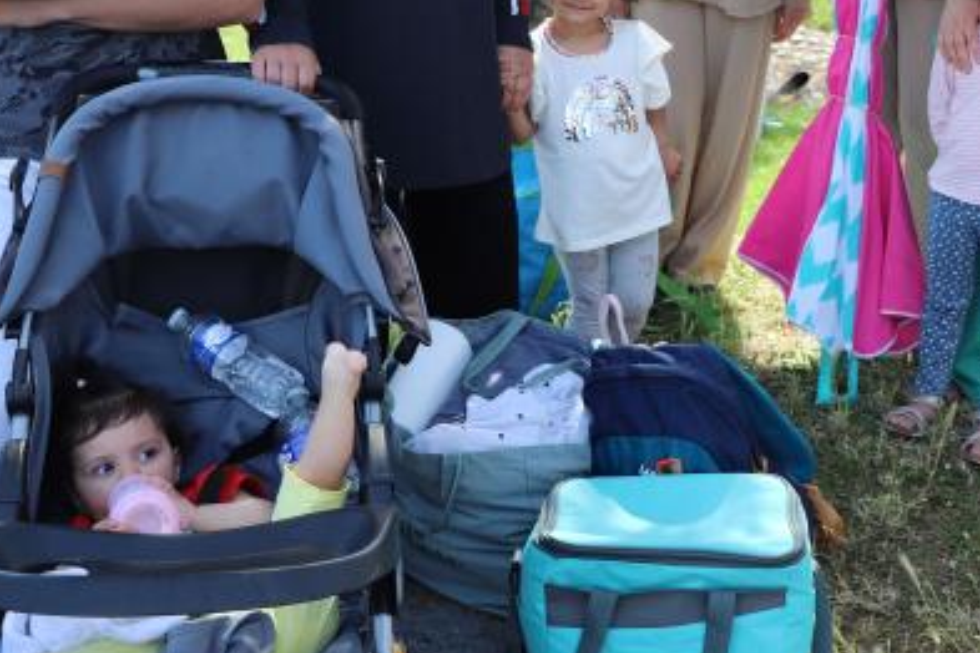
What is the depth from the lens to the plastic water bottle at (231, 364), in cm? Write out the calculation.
Opposite edges: (171, 314), (312, 416)
True size across the view ≈ 32.3 cm
Size in the image = √((312 − 171)² + (416 − 314)²) = 174 px
Focal length ≈ 1480 px
Distance = focal length × true size / size in the image = 1480 × 32.3 / 174 = 274.7 cm
